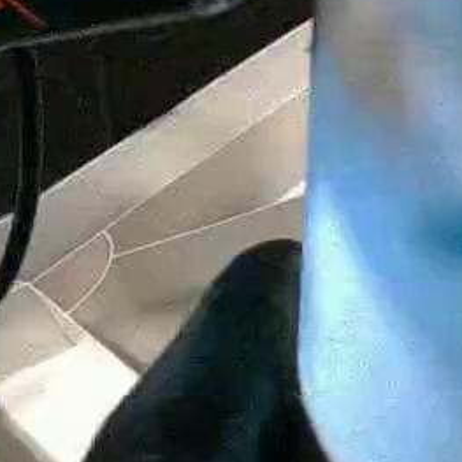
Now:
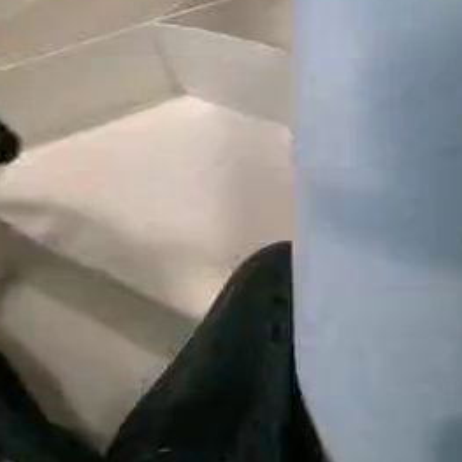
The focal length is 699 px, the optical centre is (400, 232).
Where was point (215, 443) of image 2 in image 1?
on the gripper
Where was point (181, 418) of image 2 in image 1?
on the gripper
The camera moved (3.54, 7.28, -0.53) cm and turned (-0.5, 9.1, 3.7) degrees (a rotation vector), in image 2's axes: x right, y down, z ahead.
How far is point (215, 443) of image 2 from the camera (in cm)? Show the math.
Match in image 1: it moves with the camera, so can't triangulate
Depth ≈ 6.1 cm
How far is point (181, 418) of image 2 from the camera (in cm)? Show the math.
Match in image 1: it moves with the camera, so can't triangulate
Depth ≈ 6.3 cm
